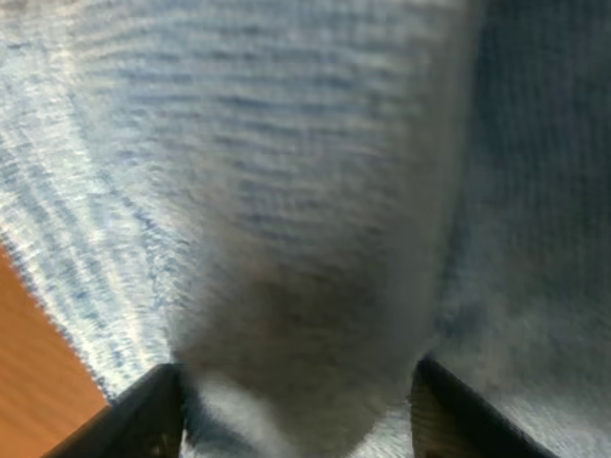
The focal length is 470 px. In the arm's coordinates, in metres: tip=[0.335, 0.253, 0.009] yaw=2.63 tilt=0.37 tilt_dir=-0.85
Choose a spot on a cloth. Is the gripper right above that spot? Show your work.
Cloth: pixel (321, 176)
Spot straight below the gripper: (300, 379)
Offset right in the image ≈ 0.004 m
Offset up in the image ≈ 0.045 m
Image right, in the arm's axes = (cos(yaw), sin(yaw)) = (cos(2.63), sin(2.63)) = (-0.872, 0.490)
Image up, in the arm's axes = (-sin(yaw), cos(yaw)) = (-0.490, -0.872)
Move = offset right × image right + offset up × image up = 0.004 × (-0.872, 0.490) + 0.045 × (-0.490, -0.872) = (-0.026, -0.037) m
Target = tip + move = (0.335, 0.253) + (-0.026, -0.037) = (0.309, 0.216) m
Length of the move = √((-0.026)² + (-0.037)²) = 0.045 m
Lined up (within 0.02 m)? 0.045 ≥ 0.02, so no
